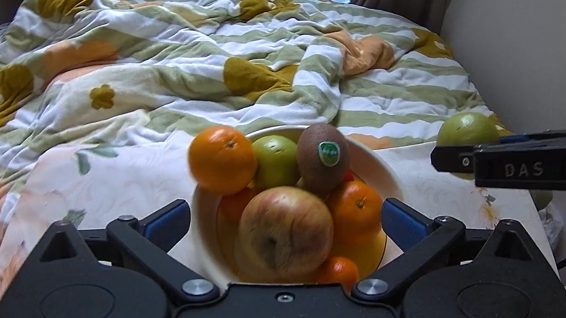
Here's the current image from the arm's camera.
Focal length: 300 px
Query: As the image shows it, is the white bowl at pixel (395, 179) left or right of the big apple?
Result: right
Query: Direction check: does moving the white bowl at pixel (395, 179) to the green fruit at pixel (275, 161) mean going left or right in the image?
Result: left
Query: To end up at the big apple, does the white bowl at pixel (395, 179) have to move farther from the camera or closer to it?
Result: closer
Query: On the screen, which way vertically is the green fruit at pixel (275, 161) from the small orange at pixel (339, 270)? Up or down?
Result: up
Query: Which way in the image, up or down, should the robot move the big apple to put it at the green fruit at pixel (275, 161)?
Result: up
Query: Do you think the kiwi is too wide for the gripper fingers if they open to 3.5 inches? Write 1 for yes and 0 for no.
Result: 0
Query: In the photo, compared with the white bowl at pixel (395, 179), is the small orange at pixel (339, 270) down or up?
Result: down
